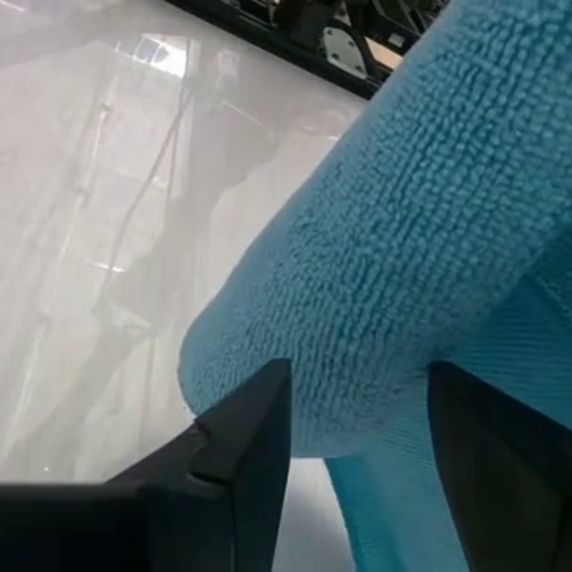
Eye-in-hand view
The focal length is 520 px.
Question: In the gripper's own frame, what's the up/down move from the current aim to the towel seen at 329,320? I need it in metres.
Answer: Up 0.01 m

